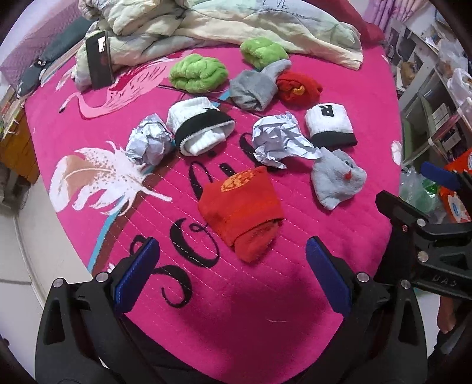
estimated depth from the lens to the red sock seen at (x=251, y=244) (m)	0.147
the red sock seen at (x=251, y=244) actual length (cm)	4.1
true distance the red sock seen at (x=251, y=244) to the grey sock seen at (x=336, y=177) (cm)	10.9
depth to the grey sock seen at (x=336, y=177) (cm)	16.3
